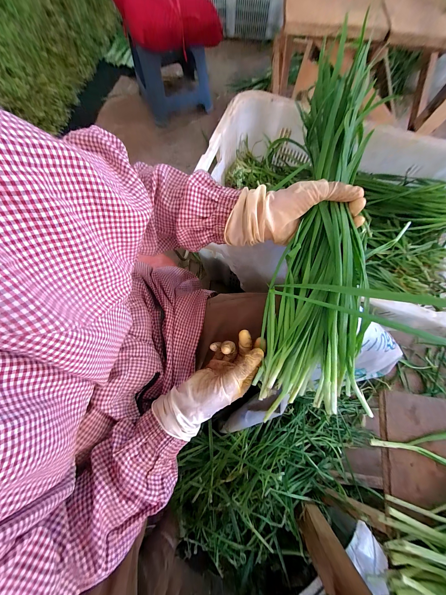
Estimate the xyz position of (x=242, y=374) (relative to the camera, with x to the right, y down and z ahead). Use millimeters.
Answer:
(23, 95, 245)

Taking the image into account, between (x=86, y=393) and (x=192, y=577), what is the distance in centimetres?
70.5

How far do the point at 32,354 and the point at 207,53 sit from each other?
167.8 centimetres

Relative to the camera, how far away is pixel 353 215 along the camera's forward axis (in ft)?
0.80

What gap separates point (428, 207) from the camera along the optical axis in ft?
1.64

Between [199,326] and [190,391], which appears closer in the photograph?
[190,391]

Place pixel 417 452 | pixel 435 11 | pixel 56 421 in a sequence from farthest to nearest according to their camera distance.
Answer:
1. pixel 435 11
2. pixel 417 452
3. pixel 56 421

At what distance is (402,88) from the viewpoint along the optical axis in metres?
0.95

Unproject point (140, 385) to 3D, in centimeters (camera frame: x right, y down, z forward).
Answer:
(-11.1, 11.8, 26.8)

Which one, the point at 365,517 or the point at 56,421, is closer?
the point at 56,421

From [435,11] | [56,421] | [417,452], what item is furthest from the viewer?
[435,11]

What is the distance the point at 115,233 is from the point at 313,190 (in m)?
0.22

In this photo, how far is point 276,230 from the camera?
0.23 m

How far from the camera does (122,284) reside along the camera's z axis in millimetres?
214

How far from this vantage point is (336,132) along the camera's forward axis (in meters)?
0.23

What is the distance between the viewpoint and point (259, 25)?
3.668 feet

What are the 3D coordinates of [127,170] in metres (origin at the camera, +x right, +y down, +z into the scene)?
(-0.104, -0.138, 0.217)

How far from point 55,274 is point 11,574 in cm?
21.6

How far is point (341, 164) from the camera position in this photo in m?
0.24

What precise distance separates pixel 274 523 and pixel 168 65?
1.88 m

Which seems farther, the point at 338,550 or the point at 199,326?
the point at 338,550

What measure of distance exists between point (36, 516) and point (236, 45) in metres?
1.98

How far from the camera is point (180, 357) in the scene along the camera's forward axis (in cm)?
31.0
